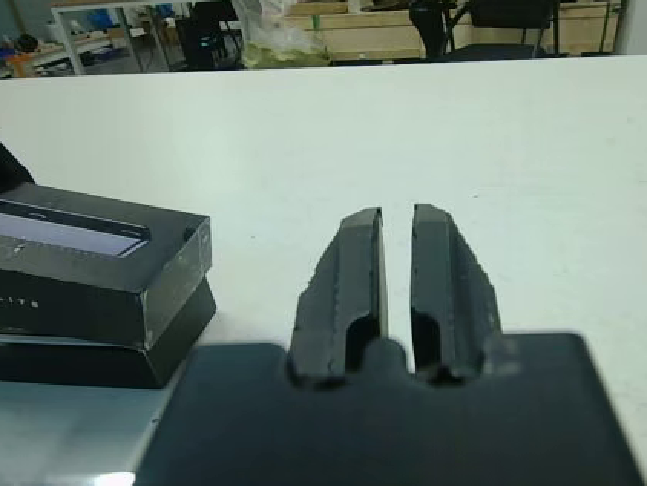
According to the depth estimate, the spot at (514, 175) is 30 cm from the camera.
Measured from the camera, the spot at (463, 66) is 58 cm away.
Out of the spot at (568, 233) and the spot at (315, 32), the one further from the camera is the spot at (315, 32).
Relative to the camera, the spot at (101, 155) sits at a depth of 45 cm.
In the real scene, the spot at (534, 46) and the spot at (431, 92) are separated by 196 cm, point to point.
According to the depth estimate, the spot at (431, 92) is 50 cm from the camera.
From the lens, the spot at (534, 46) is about 206 cm away.
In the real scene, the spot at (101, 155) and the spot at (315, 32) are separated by 247 cm, point to point.
